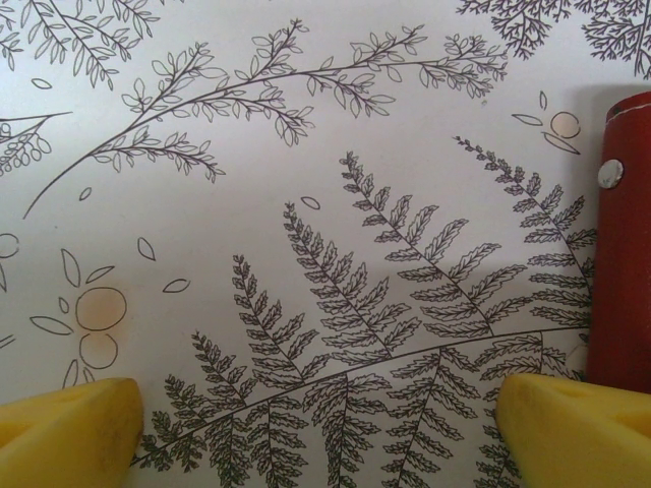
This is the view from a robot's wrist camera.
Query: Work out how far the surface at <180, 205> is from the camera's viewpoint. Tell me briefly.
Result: The z-distance from the camera to the surface at <180, 205> is 10.1cm.
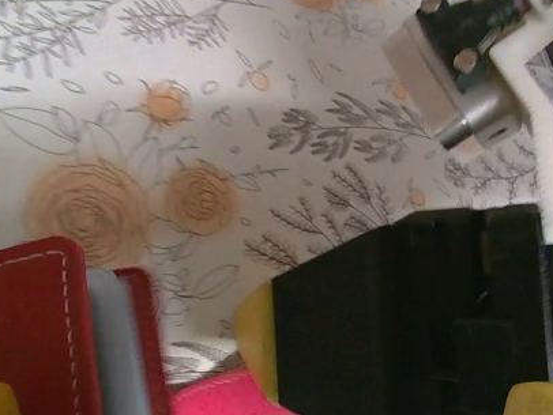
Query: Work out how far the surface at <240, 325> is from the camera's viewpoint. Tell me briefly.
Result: The z-distance from the camera to the surface at <240, 325> is 17.4cm.
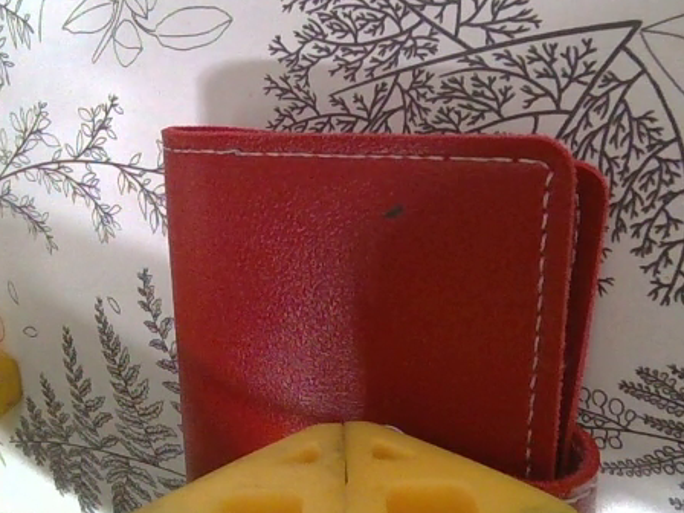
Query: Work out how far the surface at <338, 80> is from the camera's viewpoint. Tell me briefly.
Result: The z-distance from the camera to the surface at <338, 80> is 10.5cm.
